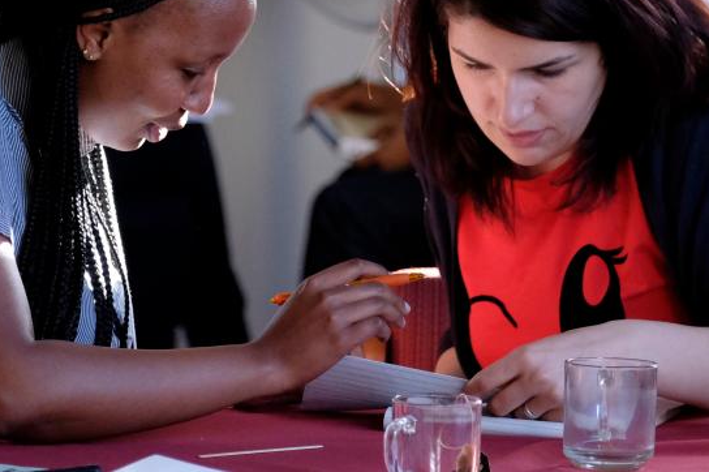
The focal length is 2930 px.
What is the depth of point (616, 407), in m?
2.084
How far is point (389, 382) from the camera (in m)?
2.241
